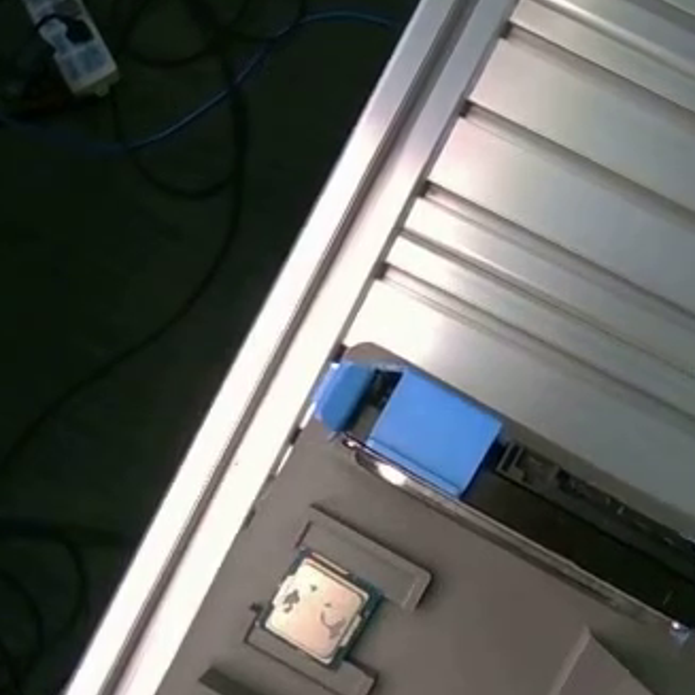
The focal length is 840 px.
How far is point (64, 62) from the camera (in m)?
1.177
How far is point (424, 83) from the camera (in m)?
0.366
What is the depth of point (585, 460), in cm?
35.6
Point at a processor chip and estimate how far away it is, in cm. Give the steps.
Location: (319, 608)
Edges: (295, 647), (340, 572)
Apparent size = √((340 - 295)² + (647 - 572)²) = 87 px
Actual size ≈ 3.4 cm
Distance from the camera = focal length × actual size / apparent size = 840 × 3.4 / 87 = 32.8 cm
